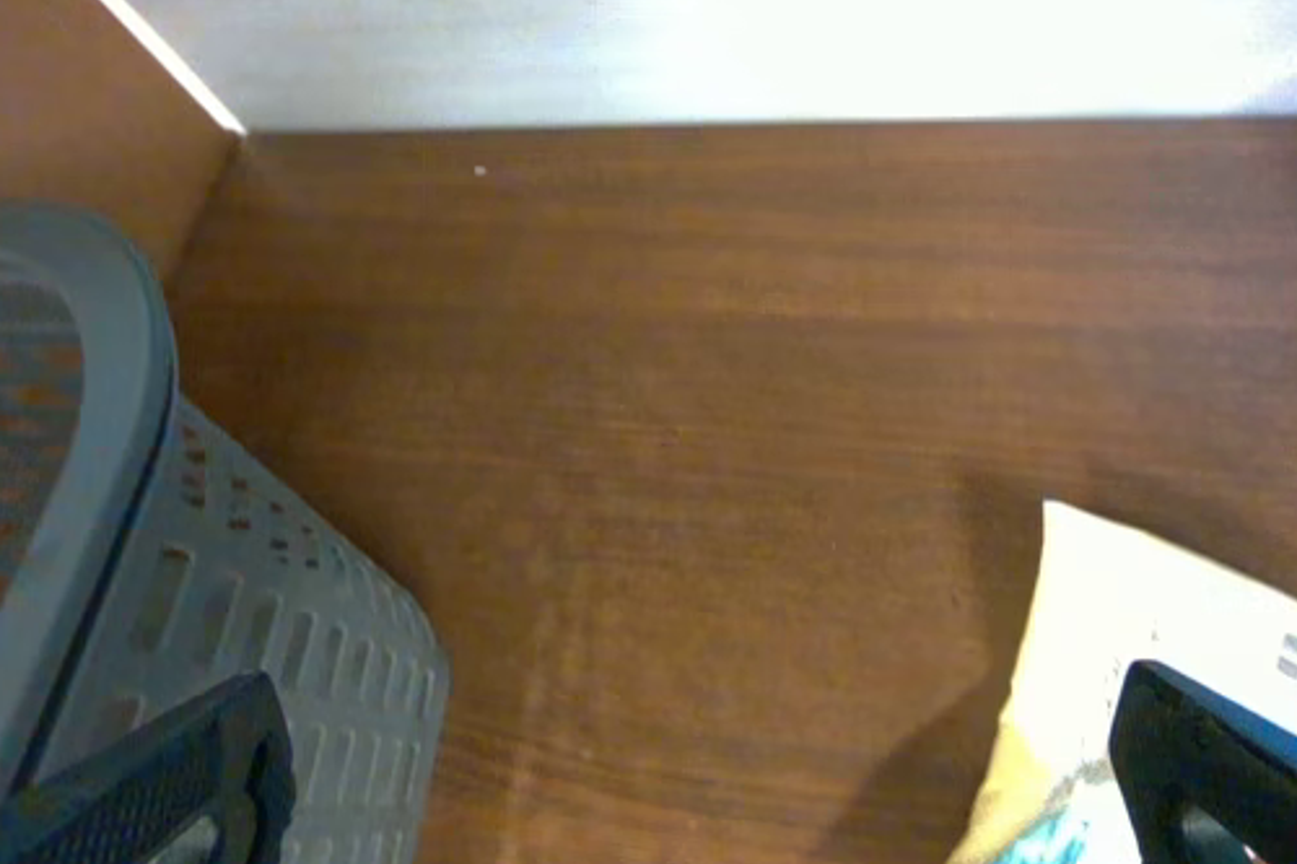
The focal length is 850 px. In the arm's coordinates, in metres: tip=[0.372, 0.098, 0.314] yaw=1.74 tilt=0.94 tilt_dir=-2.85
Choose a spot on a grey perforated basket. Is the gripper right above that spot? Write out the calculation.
Grey perforated basket: pixel (180, 585)
Where the gripper would land: (823, 813)
Offset right in the picture ≈ -0.157 m
Offset up in the picture ≈ 0.047 m
Picture right, in the arm's axes = (cos(yaw), sin(yaw)) = (cos(1.74), sin(1.74)) = (-0.168, 0.986)
Picture up, in the arm's axes = (-sin(yaw), cos(yaw)) = (-0.986, -0.168)
Move = offset right × picture right + offset up × picture up = -0.157 × (-0.168, 0.986) + 0.047 × (-0.986, -0.168) = (-0.020, -0.163) m
New position = tip + move = (0.372, 0.098) + (-0.020, -0.163) = (0.352, -0.065) m
Distance to move = √((-0.020)² + (-0.163)²) = 0.164 m
Lined up (within 0.02 m)? 0.164 ≥ 0.02, so no
